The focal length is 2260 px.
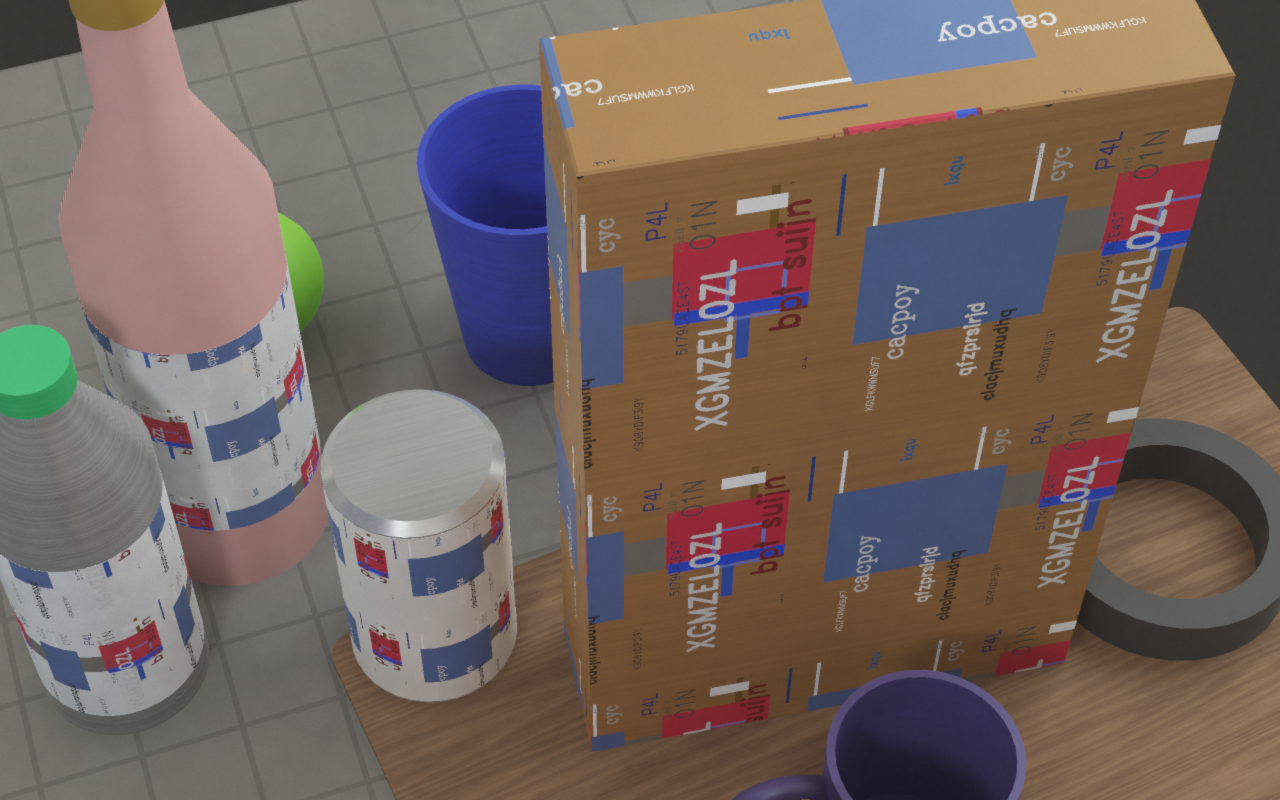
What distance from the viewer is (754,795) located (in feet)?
2.55

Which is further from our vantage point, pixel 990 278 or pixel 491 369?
pixel 491 369

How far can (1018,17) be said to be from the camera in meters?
0.66

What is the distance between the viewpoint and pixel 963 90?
0.64m

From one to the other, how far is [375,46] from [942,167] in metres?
0.53

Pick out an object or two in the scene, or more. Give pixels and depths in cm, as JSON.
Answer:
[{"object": "can", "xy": [422, 543], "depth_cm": 79.5}]

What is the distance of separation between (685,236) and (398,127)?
1.517 feet

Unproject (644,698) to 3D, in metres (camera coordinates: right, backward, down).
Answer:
(0.002, -0.849, 0.112)

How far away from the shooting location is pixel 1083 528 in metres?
0.82

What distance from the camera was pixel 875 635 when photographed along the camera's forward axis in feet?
2.78

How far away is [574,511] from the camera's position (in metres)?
0.78

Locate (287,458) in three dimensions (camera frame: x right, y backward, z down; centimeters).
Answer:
(-13.7, -87.9, 2.3)

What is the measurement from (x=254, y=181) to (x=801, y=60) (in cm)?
23.2

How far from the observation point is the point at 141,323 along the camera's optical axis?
79.2 centimetres

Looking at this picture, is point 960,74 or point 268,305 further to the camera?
point 268,305

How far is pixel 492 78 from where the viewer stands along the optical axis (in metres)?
1.10

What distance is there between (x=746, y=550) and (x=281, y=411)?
194 mm

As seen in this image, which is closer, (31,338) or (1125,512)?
(31,338)
